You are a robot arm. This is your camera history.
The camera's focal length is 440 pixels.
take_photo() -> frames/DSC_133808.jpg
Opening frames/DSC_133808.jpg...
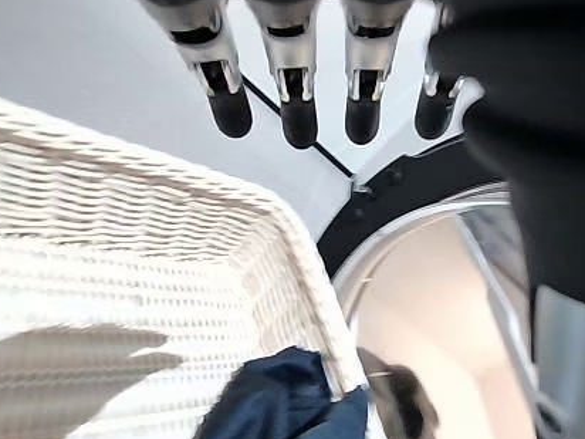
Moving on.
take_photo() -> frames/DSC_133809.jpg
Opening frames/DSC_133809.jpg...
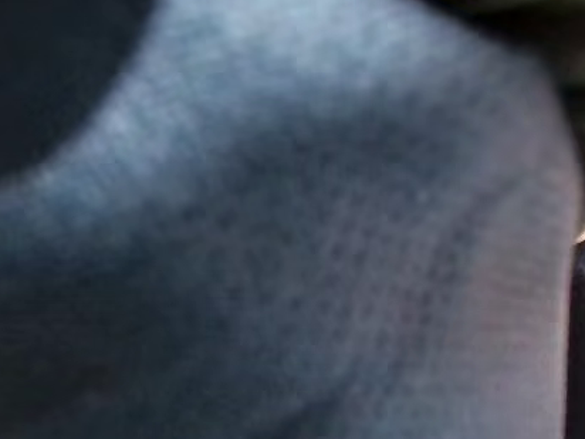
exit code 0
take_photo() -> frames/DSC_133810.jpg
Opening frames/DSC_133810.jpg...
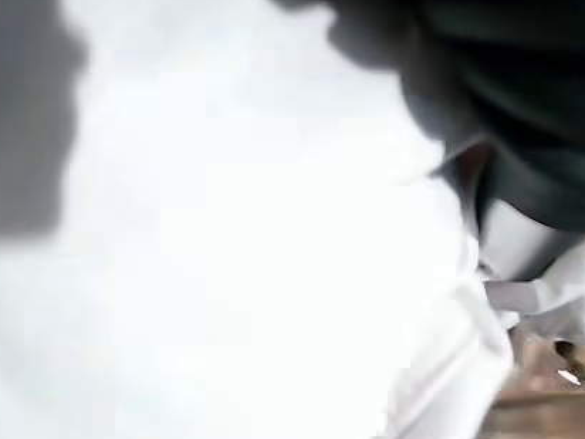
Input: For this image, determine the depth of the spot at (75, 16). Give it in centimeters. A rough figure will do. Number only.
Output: 9
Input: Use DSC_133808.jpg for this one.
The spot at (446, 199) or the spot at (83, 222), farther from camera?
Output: spot at (446, 199)
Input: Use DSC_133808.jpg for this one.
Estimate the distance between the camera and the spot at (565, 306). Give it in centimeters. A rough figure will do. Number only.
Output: 7
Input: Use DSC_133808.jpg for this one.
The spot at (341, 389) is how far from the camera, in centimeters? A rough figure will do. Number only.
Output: 27
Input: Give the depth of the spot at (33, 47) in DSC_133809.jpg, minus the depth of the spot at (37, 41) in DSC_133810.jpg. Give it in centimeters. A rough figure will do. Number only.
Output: -4
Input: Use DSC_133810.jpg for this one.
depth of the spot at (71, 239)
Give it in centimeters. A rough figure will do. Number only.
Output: 8
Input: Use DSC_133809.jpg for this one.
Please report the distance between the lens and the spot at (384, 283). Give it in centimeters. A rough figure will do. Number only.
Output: 6
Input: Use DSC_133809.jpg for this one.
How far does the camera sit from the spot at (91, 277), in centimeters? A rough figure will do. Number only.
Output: 5
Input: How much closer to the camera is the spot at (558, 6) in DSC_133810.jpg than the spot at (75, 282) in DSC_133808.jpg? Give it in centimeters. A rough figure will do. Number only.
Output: 19
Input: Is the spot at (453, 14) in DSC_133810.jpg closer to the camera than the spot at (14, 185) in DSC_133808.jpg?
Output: yes
